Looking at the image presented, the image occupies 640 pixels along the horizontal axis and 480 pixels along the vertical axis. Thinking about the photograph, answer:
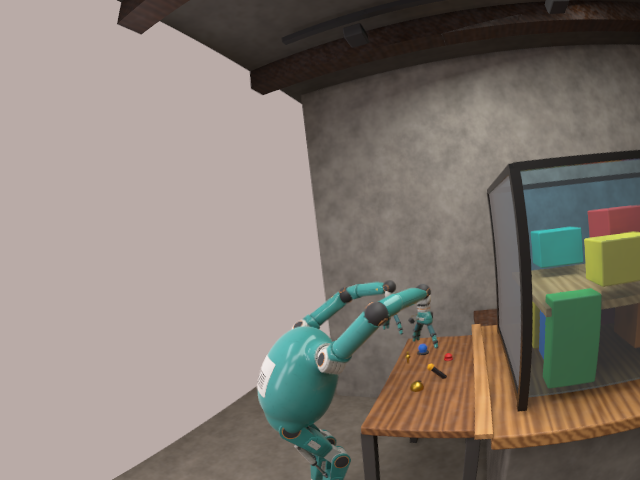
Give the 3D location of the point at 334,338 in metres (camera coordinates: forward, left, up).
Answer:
(3.084, -0.140, -0.948)

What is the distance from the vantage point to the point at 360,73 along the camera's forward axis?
2734mm

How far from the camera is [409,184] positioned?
8.931ft

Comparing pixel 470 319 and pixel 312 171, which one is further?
pixel 312 171

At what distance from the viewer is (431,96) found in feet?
8.476

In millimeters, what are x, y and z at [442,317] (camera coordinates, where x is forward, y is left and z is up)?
(2659, -1055, -667)

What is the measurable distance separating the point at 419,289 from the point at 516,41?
2.365m

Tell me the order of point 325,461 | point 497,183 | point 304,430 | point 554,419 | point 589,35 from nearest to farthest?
1. point 554,419
2. point 497,183
3. point 304,430
4. point 325,461
5. point 589,35

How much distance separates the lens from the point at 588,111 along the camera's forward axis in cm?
200.6

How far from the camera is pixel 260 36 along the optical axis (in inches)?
77.84

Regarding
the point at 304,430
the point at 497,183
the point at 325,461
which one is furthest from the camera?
the point at 325,461

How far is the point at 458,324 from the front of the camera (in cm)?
260.3

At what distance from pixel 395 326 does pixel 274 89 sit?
2304 mm

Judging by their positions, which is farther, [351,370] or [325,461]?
[351,370]

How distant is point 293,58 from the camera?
2.289 metres

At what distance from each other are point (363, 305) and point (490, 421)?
205.6 cm

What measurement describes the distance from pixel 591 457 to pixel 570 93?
8.870ft

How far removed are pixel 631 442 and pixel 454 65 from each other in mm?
2919

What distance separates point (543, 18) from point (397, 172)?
5.775 ft

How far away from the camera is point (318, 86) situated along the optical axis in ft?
9.628

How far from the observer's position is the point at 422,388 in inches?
53.84

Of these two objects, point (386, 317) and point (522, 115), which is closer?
point (386, 317)

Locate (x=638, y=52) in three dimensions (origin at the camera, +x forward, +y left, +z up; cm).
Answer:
(166.7, -295.8, 174.2)
